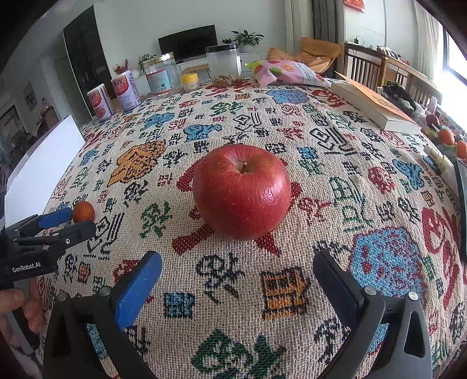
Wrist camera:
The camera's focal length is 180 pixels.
Q: If something is placed just left of the orange @ [83, 211] in the picture, is it on the side of the orange @ [83, 211] that faces the apple?
A: No.
Q: In the camera view, does sliding the apple toward the orange @ [83, 211] mean moving it left or right?
A: Left.
